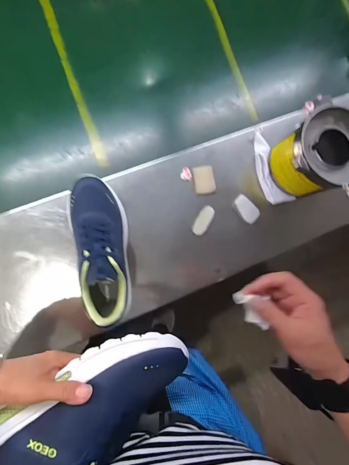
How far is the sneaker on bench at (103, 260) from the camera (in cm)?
44.6
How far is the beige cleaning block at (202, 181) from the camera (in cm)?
53.4
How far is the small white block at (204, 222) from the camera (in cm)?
53.1
